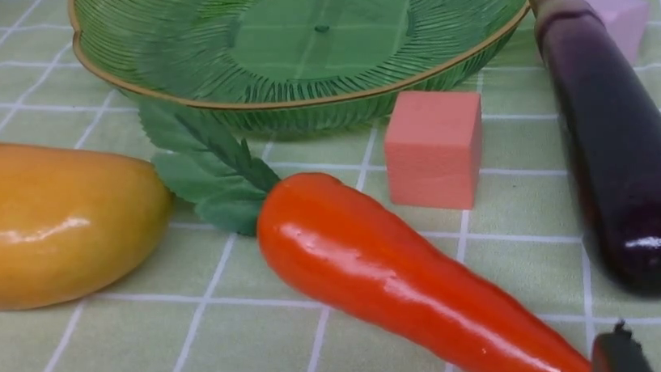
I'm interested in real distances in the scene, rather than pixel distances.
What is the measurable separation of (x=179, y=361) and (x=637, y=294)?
163 millimetres

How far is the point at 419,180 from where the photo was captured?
29.7cm

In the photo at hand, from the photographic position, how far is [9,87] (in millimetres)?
426

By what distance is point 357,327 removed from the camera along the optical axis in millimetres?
267

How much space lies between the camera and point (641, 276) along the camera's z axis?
0.767 ft

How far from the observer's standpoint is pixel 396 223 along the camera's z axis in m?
0.26

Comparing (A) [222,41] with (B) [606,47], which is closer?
(B) [606,47]

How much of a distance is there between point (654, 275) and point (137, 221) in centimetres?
18.3

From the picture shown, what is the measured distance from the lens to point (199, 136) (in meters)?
0.29

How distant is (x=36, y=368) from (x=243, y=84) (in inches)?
6.87

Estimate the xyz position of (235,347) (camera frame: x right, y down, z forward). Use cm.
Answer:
(-3.4, 5.9, 27.0)

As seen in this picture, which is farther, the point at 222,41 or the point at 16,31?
the point at 16,31

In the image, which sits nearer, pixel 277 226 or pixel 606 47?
pixel 277 226

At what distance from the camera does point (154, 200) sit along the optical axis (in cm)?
28.5

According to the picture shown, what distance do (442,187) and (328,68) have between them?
12.5cm

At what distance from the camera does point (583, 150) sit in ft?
0.87

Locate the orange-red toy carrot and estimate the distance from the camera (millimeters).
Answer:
(397, 284), 243 millimeters

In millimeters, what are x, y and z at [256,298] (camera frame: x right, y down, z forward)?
(-28, 43, 285)
